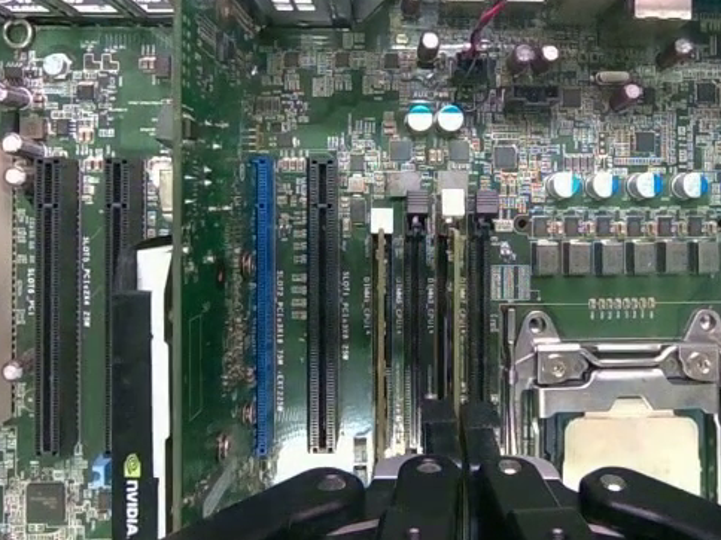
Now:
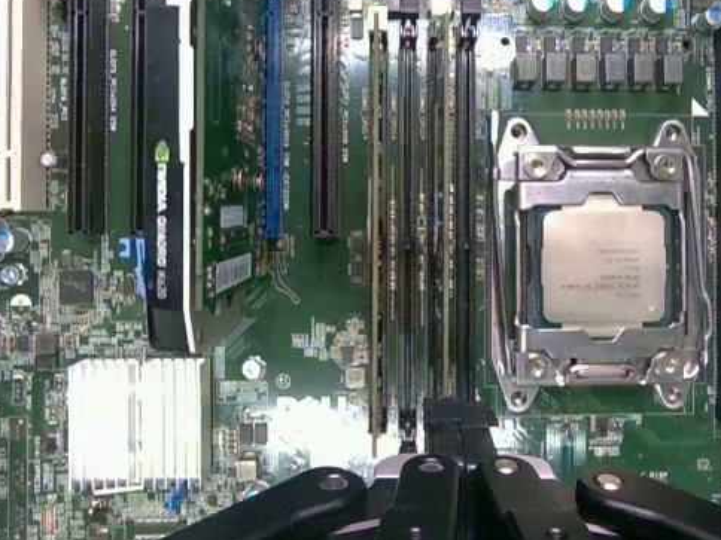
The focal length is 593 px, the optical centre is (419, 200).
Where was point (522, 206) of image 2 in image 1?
[541, 413]
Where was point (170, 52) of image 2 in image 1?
[141, 352]
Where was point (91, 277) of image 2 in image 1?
[62, 490]
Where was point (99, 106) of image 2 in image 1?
[70, 302]
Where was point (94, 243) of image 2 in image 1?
[65, 455]
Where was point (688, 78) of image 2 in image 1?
out of view
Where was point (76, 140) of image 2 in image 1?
[44, 351]
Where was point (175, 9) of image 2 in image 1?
[146, 296]
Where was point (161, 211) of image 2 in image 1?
[131, 535]
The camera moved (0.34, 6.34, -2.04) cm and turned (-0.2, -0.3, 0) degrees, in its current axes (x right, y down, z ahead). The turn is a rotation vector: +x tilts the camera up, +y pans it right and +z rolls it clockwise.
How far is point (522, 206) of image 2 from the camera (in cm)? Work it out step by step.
Same point in image 1: (541, 413)
Lens distortion: small
Without the rotation = (541, 413) rotated by (0.2, 0.3, 0) degrees = (544, 411)
Shift in y = 411 - 206 = 205 px
Pixels from centre = 411 - 200 = 211 px
Depth = (focal length · move down - pixels from centre · move ahead) / shift = (593 · 6.34 - 211 · (-2.04)) / 205 = (3759.62 - (-430.44)) / 205 = 4190.06 / 205 = 20.4 cm
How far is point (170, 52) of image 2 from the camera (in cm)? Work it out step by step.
Same point in image 1: (141, 352)
Lens distortion: small
Without the rotation = (141, 352) rotated by (0.2, 0.3, 0) degrees = (145, 349)
Shift in y = 349 - 52 = 297 px
Pixels from centre = 349 - 200 = 149 px
Depth = (focal length · move down - pixels from centre · move ahead) / shift = (593 · 6.34 - 149 · (-2.04)) / 297 = (3759.62 - (-303.96)) / 297 = 4063.58 / 297 = 13.7 cm
